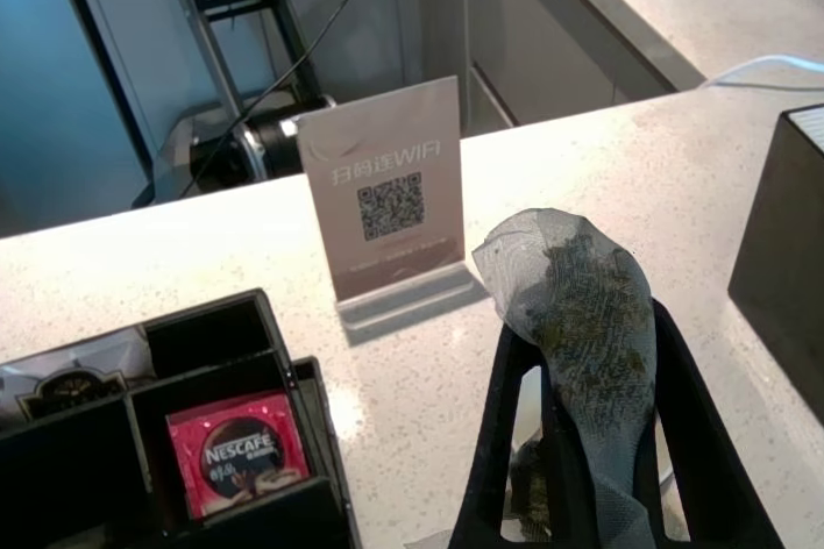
Tell me the distance from the viewpoint to the red packet. Use centimeters. Just the number.

41.4

Not the length, the width: how wide is the standing card? Use centimeters. Just the number.

9.7

